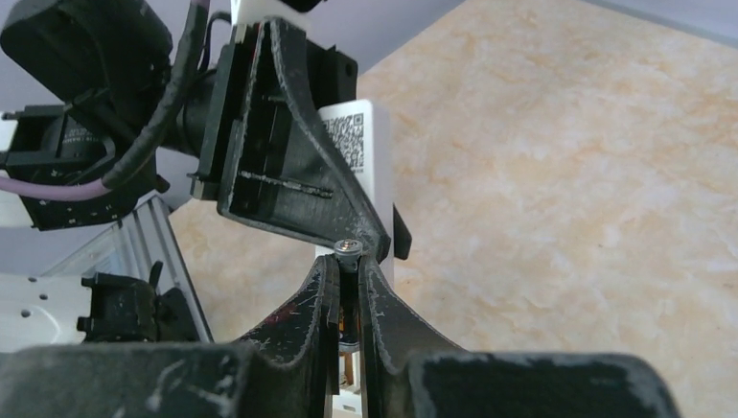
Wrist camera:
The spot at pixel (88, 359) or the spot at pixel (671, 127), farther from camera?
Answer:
The spot at pixel (671, 127).
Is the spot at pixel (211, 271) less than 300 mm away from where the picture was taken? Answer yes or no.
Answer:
No.
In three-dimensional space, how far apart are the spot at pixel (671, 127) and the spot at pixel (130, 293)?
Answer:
599 mm.
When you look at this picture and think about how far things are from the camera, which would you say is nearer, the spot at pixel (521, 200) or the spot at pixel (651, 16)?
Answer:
The spot at pixel (521, 200).
